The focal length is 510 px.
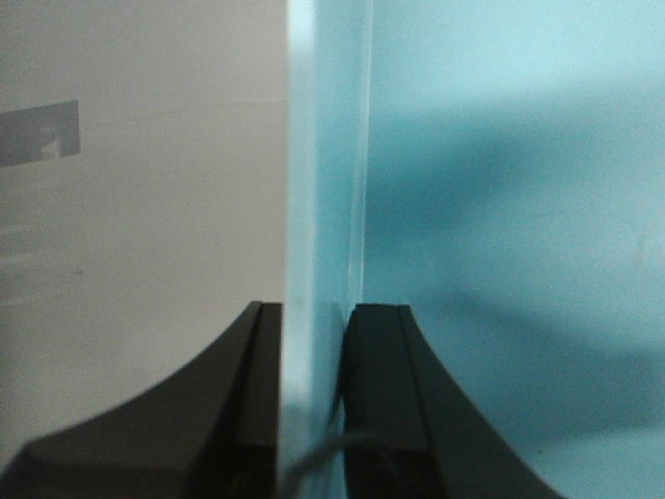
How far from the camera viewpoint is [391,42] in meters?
0.182

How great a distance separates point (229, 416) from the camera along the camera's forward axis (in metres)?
0.073

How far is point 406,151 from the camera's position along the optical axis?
0.182 m

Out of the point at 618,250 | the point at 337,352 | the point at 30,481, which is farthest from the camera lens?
the point at 618,250

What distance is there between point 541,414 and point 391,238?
7.6cm

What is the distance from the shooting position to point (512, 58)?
174mm

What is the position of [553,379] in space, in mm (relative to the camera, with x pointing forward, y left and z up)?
(169, -76, -50)

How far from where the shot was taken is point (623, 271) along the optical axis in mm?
165

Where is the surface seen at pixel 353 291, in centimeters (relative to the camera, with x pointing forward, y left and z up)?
(17.0, -1.1, -2.2)

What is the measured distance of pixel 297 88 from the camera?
3.33 inches

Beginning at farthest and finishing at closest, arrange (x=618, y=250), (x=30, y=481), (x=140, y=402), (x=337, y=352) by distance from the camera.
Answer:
(x=618, y=250), (x=337, y=352), (x=140, y=402), (x=30, y=481)

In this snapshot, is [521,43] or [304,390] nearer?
[304,390]

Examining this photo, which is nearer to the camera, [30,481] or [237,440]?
[30,481]

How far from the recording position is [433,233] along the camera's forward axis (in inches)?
7.11

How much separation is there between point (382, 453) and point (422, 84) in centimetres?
14.1

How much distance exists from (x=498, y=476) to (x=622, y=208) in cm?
13.3

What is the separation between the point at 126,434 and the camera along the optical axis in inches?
2.48

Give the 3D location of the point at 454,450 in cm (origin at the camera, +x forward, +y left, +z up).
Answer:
(6.6, -1.7, -2.9)

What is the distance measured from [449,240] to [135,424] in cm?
13.4

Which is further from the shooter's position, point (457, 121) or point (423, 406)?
point (457, 121)

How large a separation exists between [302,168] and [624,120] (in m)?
0.130

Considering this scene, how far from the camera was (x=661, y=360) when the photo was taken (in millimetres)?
161

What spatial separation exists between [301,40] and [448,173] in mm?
116
